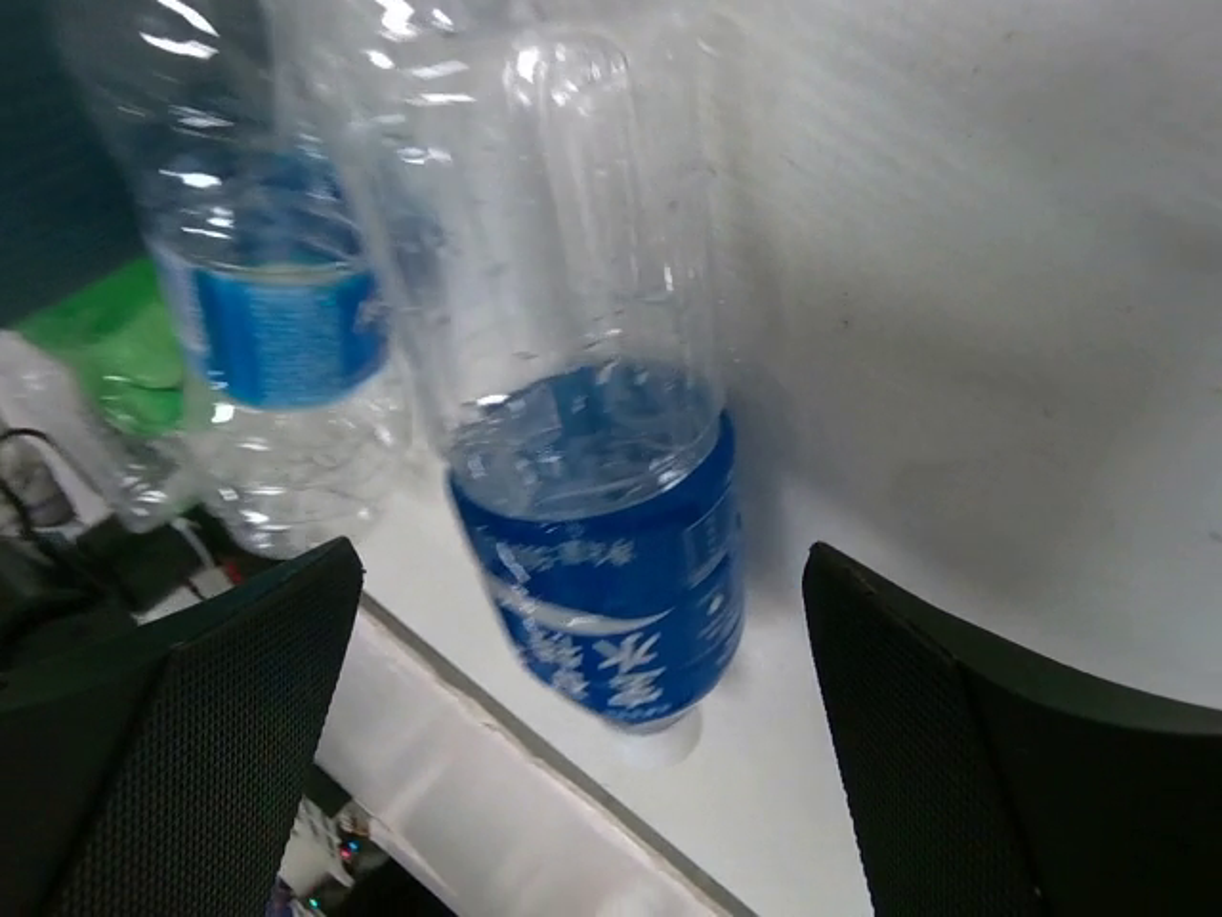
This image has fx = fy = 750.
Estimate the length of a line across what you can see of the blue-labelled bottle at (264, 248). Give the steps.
True span: about 4.6 cm
Opposite edges: (161, 282), (350, 221)
Span in the image = sqrt((350 - 161)^2 + (282 - 221)^2) = 199 px
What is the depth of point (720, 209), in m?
0.15
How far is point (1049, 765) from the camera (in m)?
0.07
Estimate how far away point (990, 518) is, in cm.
15.6
